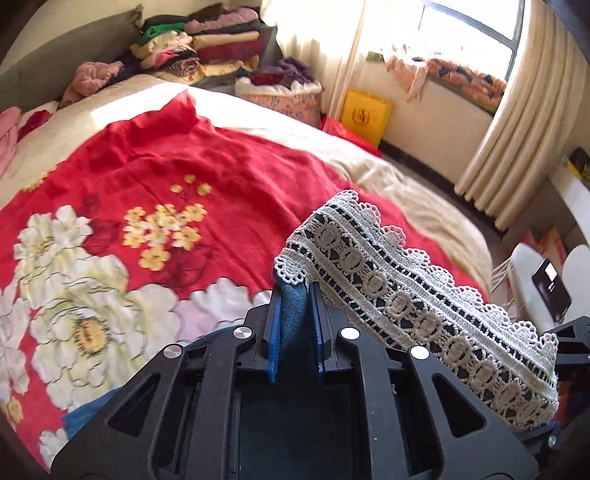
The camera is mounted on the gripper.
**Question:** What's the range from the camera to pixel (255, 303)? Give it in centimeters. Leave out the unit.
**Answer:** 16.3

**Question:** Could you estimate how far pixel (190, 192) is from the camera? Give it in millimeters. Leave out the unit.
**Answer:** 245

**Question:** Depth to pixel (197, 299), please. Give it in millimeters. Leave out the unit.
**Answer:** 159

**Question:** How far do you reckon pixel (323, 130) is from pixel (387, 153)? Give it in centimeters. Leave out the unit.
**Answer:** 53.5

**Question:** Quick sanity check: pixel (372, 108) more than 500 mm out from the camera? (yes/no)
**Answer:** Yes.

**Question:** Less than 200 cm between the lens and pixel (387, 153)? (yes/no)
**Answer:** Yes.

